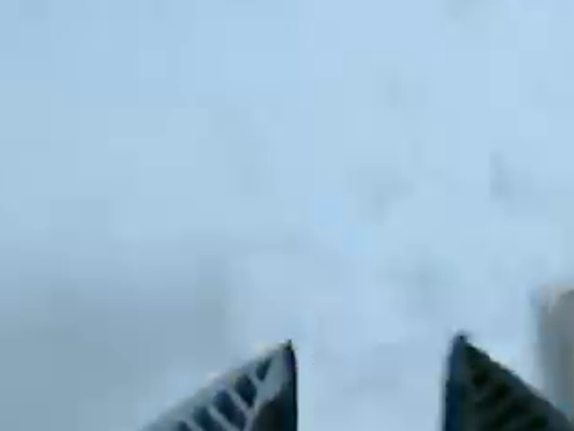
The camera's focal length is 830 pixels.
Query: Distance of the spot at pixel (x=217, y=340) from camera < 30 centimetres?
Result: yes
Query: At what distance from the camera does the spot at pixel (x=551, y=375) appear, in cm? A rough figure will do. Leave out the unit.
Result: 16
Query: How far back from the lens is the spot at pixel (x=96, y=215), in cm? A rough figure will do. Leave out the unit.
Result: 16
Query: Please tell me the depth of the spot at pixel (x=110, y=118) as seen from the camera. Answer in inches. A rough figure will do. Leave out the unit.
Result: 6
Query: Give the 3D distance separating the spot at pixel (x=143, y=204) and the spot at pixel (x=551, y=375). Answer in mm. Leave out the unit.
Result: 85
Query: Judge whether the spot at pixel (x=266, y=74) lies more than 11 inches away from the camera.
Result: no
